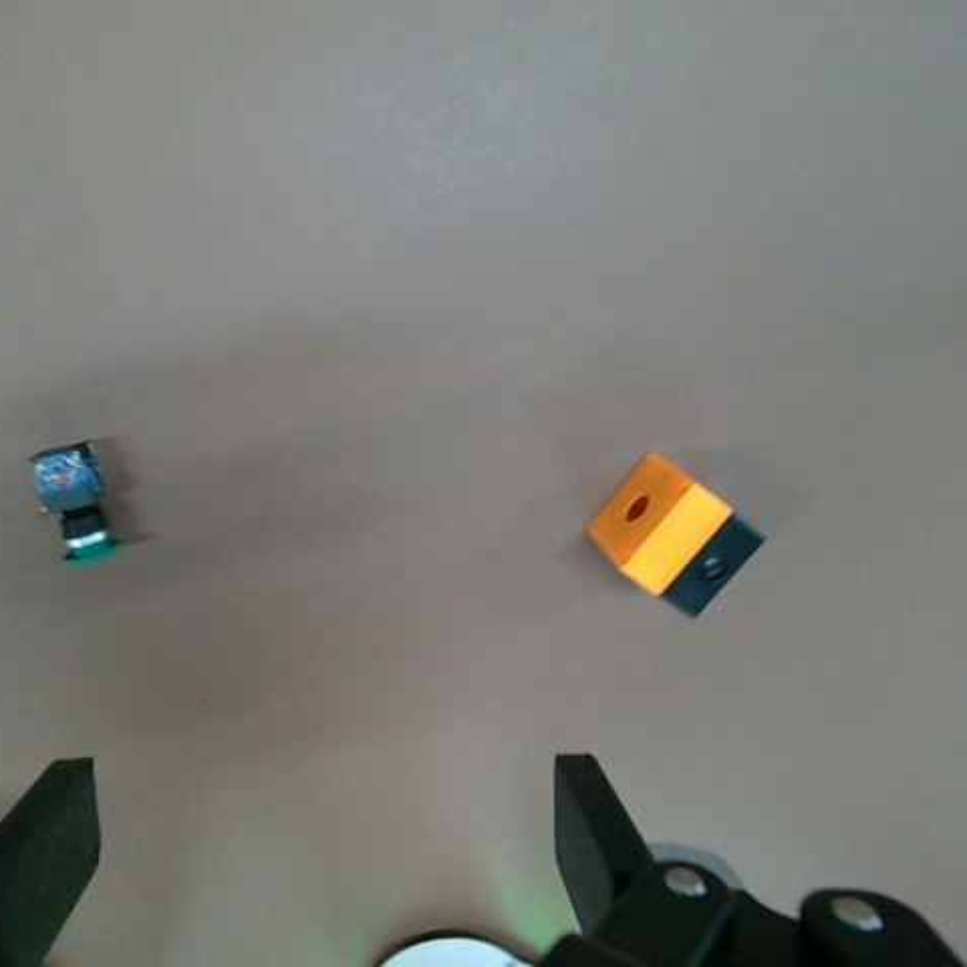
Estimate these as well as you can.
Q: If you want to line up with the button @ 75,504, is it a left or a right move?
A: Left
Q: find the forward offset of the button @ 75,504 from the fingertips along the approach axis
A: 35.4 centimeters
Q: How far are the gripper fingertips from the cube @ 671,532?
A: 38.0 centimeters
